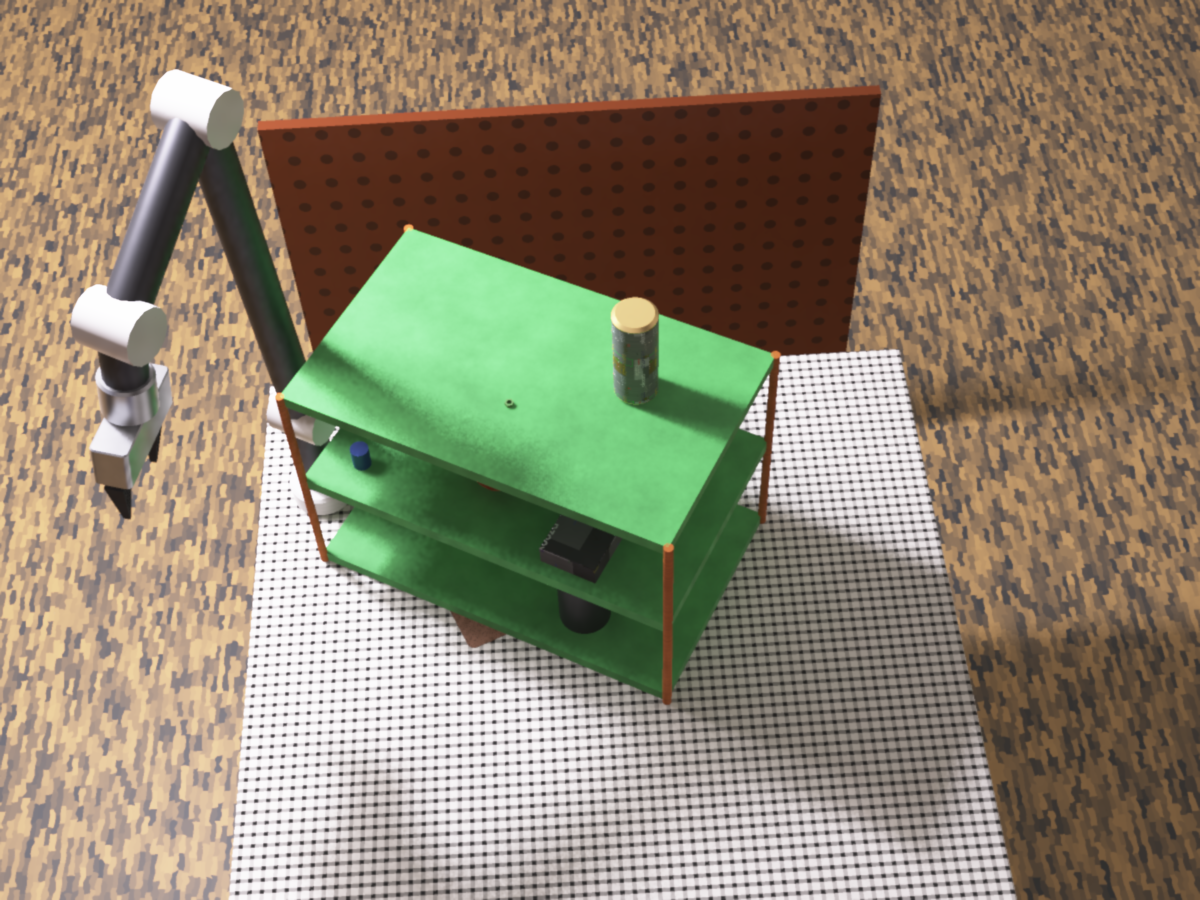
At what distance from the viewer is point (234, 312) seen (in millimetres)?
3456

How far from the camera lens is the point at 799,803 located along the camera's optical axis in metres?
2.043

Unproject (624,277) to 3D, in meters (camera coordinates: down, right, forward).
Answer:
(-0.289, 0.041, 2.837)

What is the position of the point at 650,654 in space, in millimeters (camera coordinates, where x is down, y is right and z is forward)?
(260, 64, 2153)

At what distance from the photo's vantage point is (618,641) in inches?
85.26

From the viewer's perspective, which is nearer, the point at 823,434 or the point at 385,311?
the point at 385,311

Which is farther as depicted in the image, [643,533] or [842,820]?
[842,820]

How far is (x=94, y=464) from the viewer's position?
1.779 m

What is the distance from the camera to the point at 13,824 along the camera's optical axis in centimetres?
278.4

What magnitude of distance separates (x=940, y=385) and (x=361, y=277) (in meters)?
1.174

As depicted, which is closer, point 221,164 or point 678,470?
point 221,164

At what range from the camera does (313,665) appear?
7.143ft

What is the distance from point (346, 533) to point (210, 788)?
763 mm

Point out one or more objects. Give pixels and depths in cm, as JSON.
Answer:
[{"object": "box", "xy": [578, 548], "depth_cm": 202.0}, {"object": "cap", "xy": [360, 456], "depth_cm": 211.2}]

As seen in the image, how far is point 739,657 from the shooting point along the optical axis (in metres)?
2.167

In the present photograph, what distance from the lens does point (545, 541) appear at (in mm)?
2028

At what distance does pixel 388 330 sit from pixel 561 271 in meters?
0.798

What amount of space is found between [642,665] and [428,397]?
1.468 feet
